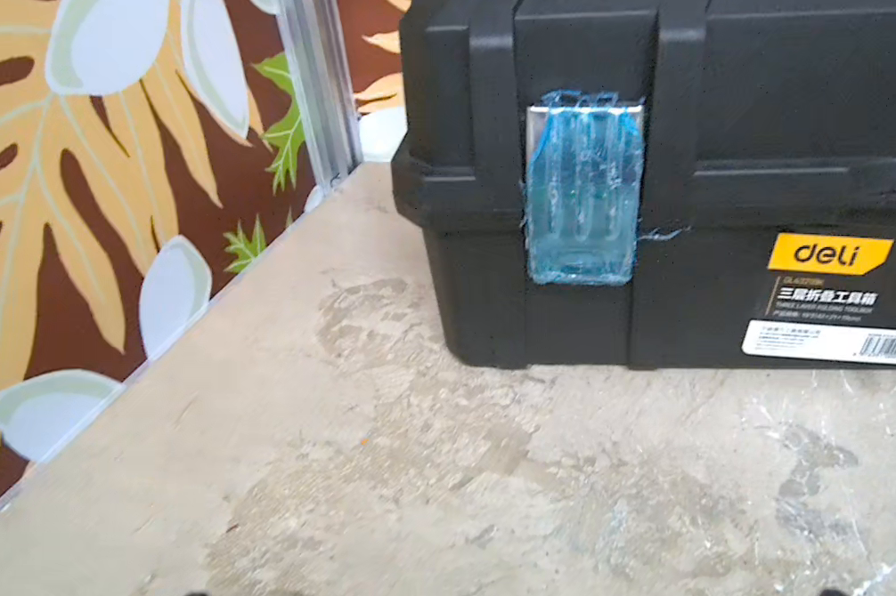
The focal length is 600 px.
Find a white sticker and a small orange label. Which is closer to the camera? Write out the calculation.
White sticker: pixel (771, 339), depth ≈ 29.5 cm
Small orange label: pixel (831, 254), depth ≈ 26.5 cm
Comparison: 26.5 < 29.5
Closer to the camera: small orange label
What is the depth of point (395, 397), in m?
0.312
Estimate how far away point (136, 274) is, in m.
0.395
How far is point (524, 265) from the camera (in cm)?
27.6
